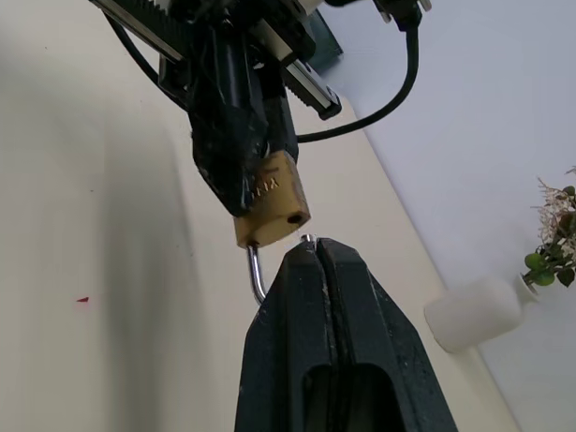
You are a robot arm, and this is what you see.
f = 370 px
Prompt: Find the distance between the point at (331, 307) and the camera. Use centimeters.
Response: 7.0 cm

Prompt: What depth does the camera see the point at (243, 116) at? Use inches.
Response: 4.5 in

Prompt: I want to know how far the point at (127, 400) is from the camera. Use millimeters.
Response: 182 mm

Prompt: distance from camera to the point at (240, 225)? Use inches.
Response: 4.6 in

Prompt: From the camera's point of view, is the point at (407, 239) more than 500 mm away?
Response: yep

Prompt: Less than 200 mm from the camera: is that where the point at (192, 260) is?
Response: nope

